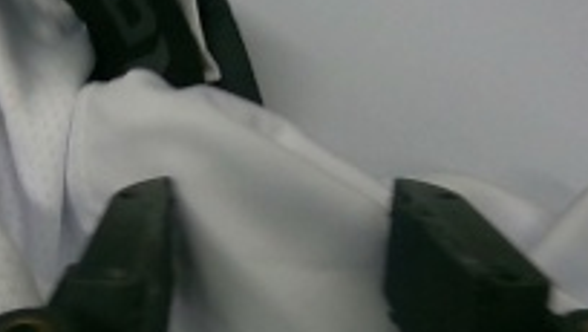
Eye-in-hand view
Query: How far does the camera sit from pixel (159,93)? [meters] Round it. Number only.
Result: 0.11
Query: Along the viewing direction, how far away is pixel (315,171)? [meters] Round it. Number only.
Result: 0.10
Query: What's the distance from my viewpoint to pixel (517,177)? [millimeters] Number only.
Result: 142
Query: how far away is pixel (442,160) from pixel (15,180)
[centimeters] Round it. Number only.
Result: 9
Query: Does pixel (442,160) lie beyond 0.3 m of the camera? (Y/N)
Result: N
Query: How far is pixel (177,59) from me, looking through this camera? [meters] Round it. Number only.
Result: 0.11
